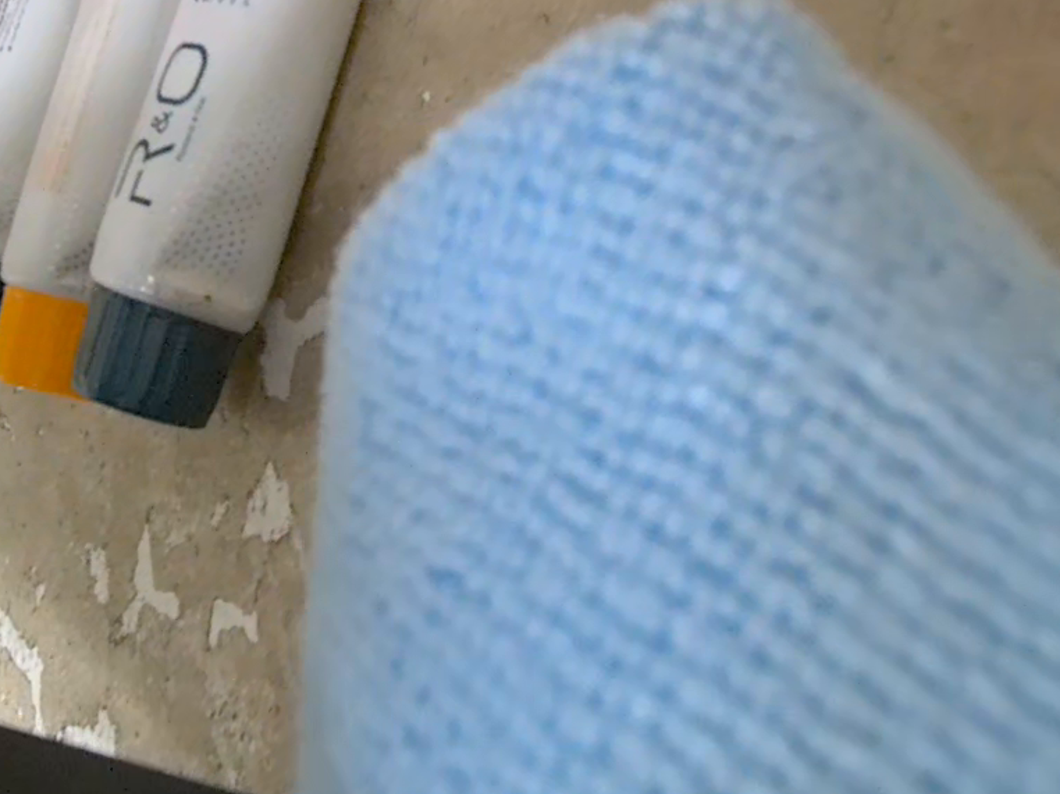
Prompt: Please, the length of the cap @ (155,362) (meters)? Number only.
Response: 0.026

